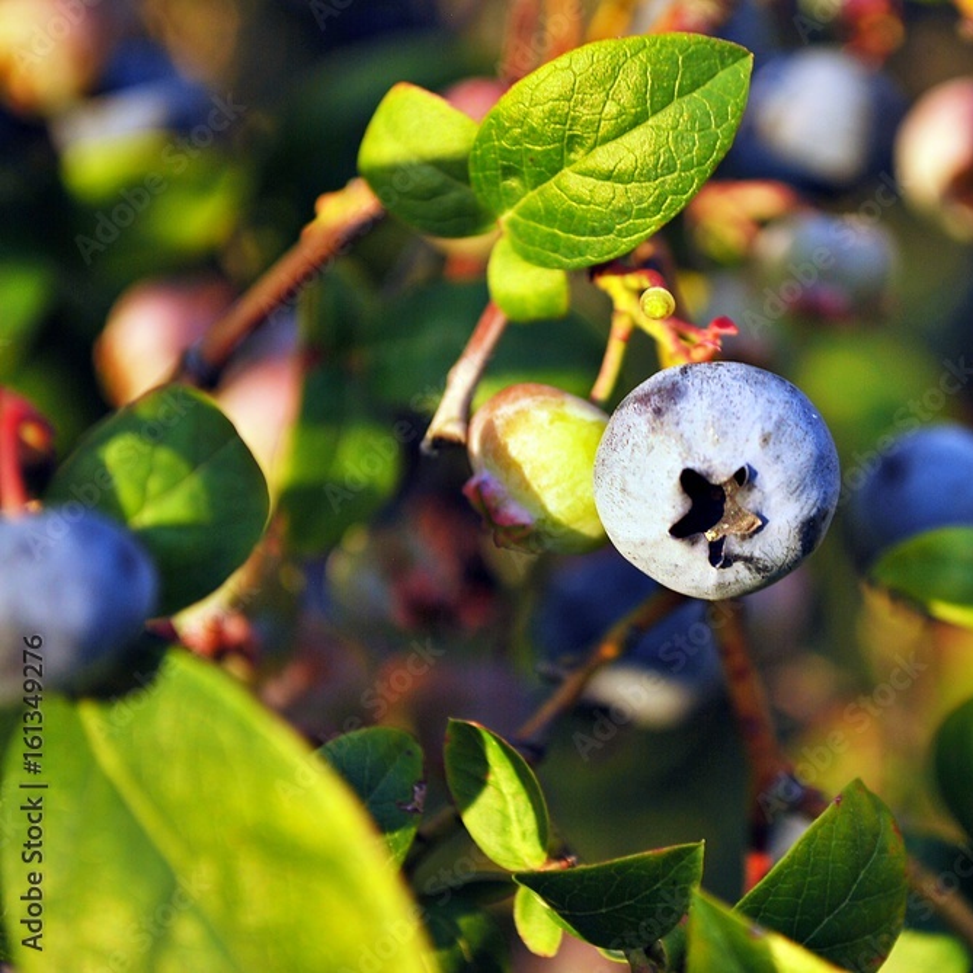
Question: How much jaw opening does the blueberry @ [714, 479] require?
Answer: 1.3 centimeters.

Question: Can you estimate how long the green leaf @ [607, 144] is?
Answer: 1.7 centimeters.

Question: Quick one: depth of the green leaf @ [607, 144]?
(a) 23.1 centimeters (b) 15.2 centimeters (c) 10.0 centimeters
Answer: c

